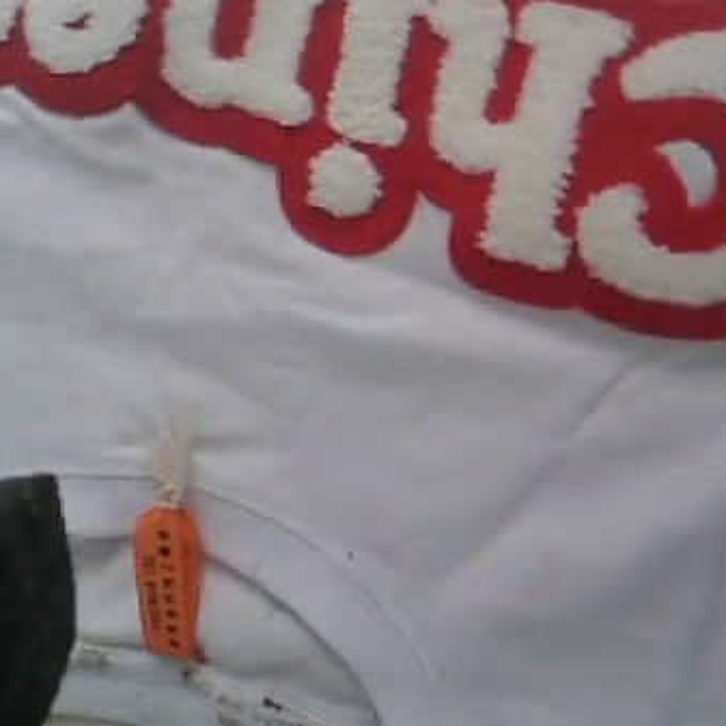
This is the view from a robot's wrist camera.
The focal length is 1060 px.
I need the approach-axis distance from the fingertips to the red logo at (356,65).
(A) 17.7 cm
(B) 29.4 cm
A
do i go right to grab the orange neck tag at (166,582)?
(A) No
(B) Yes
A
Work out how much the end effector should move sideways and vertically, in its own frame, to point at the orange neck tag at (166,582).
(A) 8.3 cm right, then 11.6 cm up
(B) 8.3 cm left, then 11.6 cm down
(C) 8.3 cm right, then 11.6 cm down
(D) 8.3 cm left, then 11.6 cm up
B
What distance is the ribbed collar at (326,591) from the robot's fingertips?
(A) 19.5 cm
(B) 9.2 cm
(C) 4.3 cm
A
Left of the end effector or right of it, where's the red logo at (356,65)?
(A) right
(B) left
B
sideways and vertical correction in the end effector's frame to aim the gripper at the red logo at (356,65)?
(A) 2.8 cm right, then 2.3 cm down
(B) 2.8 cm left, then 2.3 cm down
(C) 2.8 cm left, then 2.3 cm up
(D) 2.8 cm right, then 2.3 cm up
C
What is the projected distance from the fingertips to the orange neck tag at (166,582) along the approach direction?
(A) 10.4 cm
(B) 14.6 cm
B
